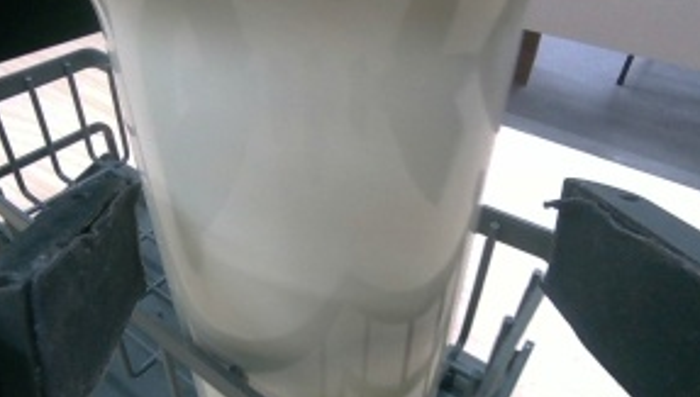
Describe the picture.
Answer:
A large, pale, glossy cylindrical object stands between two dark gripper fingers, with a grey wire rack around it.
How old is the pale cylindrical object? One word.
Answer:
Can't tell
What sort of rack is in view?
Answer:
A grey wire rack, like a dish rack
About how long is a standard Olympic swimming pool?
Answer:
50 metres
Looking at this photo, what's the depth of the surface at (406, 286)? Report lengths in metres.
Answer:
Roughly 0.106m.
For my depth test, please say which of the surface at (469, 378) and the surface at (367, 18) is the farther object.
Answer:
The surface at (469, 378).
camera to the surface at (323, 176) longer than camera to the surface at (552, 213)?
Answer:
No.
